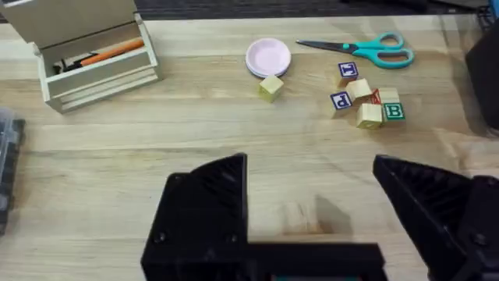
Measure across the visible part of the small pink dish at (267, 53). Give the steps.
True size ≈ 8.1 cm
Edges: (245, 57), (290, 57)
Size in pixels = 290 - 245 = 45 px
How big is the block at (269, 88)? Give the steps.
True size ≈ 4.2 cm
Edges: (264, 99), (275, 77)
Size in pixels = √((275 - 264)² + (99 - 77)²) = 25 px
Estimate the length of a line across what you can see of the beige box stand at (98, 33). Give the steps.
True size ≈ 18.7 cm
Edges: (36, 55), (140, 19)
Size in pixels = √((140 - 36)² + (55 - 19)²) = 110 px
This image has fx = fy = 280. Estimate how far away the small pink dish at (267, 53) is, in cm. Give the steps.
Distance from the camera = focal length × true size / size in pixels = 280 × 8.1 / 45 = 50.4 cm
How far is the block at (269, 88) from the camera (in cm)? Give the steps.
Distance from the camera = focal length × true size / size in pixels = 280 × 4.2 / 25 = 47.0 cm
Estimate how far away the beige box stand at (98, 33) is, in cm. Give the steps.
Distance from the camera = focal length × true size / size in pixels = 280 × 18.7 / 110 = 47.6 cm
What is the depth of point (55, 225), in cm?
42.1
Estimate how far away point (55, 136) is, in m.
0.479
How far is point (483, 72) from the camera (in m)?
0.434
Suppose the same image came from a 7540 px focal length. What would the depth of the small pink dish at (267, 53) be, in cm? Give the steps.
Distance from the camera = focal length × true size / size in pixels = 7540 × 8.1 / 45 = 1357.2 cm
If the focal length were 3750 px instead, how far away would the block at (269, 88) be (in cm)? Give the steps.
Distance from the camera = focal length × true size / size in pixels = 3750 × 4.2 / 25 = 630.0 cm
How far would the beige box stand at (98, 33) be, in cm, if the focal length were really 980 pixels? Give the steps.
Distance from the camera = focal length × true size / size in pixels = 980 × 18.7 / 110 = 166.6 cm
